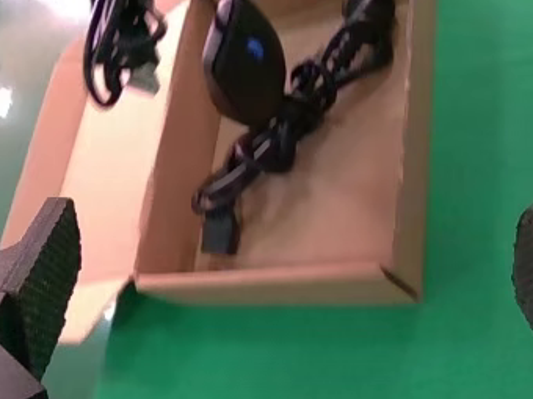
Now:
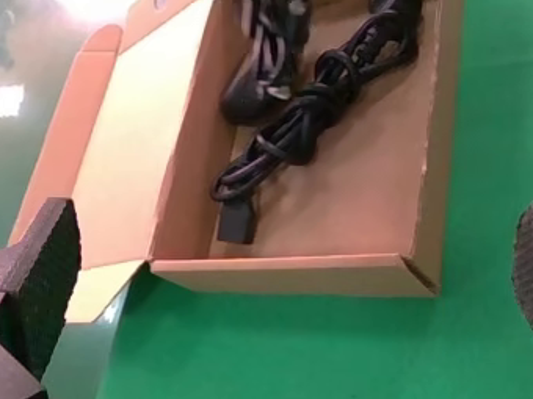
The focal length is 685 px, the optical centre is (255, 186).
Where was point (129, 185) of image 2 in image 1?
[113, 197]
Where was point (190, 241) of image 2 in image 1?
[174, 255]
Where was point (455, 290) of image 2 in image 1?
[436, 295]
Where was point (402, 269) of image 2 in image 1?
[381, 278]
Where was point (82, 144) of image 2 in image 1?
[65, 156]
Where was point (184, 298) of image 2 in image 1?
[170, 312]
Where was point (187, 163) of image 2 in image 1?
[168, 176]
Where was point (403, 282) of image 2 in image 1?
[384, 290]
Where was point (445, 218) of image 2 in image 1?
[425, 223]
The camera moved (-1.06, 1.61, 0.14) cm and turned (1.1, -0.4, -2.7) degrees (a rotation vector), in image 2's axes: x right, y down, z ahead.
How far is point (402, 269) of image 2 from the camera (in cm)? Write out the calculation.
In image 1: (381, 278)
Lens distortion: small
Corrected for the turn = (381, 278) rotated by (-1.1, 0.4, 2.7) degrees = (382, 298)
Shift in y = 298 − 269 = 29 px
Pixels from centre = 298 − 186 = 112 px
Depth = (focal length × move down − pixels from centre × move ahead) ÷ shift = (685 × 1.61 − 112 × 0.14) ÷ 29 = (1102.85 − 15.68) ÷ 29 = 1087.17 ÷ 29 = 37.5 cm
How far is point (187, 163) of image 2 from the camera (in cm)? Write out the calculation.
In image 1: (168, 176)
Lens distortion: small
Corrected for the turn = (168, 176) rotated by (-1.1, 0.4, 2.7) degrees = (173, 185)
Shift in y = 185 − 163 = 22 px
Pixels from centre = 185 − 186 = -1 px
Depth = (focal length × move down − pixels from centre × move ahead) ÷ shift = (685 × 1.61 − (-1) × 0.14) ÷ 22 = (1102.85 − (-0.14)) ÷ 22 = 1102.99 ÷ 22 = 50.1 cm
